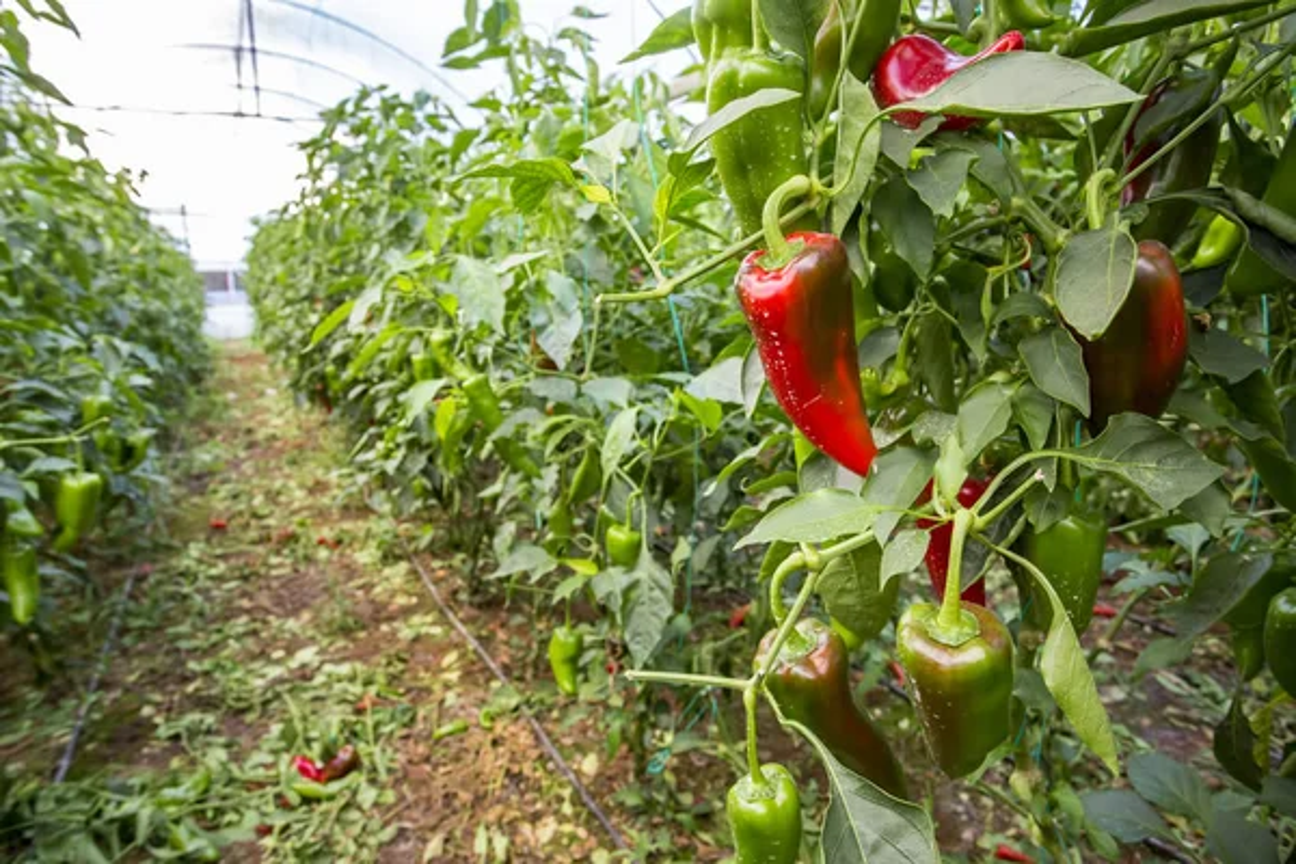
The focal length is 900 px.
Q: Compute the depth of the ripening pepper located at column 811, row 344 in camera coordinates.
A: 17.8 inches
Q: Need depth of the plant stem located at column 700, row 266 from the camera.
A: 17.6 inches
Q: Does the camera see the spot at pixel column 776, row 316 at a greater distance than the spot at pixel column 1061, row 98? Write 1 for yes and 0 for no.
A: 1
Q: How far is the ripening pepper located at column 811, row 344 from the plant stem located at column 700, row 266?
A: 2.7 inches
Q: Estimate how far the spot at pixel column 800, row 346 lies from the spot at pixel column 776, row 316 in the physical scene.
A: 0.8 inches
